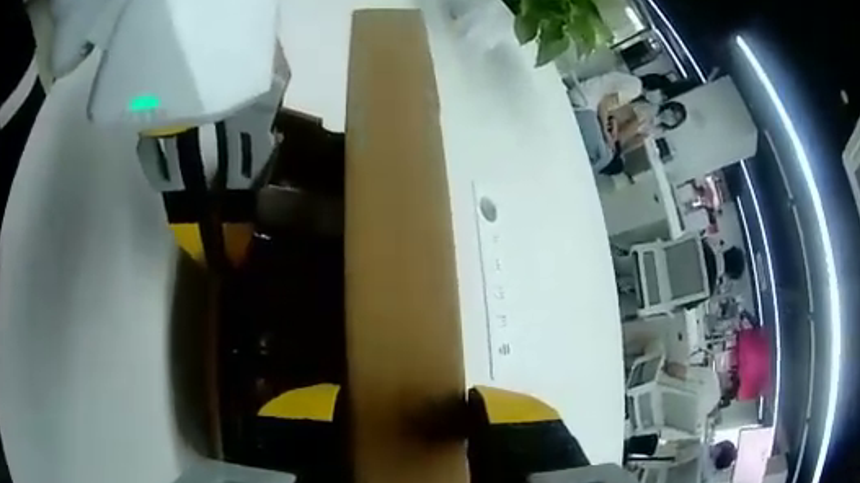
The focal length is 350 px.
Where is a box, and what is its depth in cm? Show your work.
Pixel: (400, 278)
Opposite edges: (346, 310), (457, 304)
Apparent size = √((457 - 346)² + (310 - 304)²) = 111 px
Physical size ≈ 3.9 cm
Depth = focal length × physical size / apparent size = 350 × 3.9 / 111 = 12.3 cm
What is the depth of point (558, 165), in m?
0.758
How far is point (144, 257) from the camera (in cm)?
23.4
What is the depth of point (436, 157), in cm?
13.6
